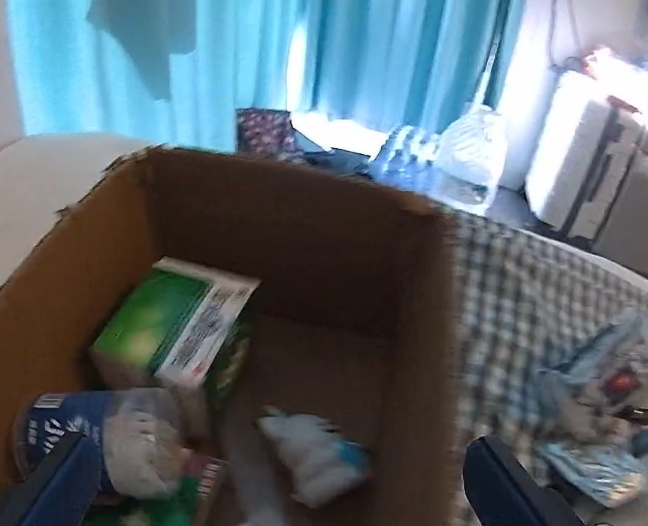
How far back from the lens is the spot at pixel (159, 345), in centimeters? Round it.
It's about 26cm away.
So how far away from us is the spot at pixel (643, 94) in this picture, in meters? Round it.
Around 1.38m.
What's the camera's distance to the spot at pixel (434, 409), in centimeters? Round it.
Approximately 21cm.
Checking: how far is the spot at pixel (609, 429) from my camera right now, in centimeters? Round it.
34cm from the camera.
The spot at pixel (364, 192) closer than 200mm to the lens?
no
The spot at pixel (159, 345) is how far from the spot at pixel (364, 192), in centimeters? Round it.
Roughly 16cm.
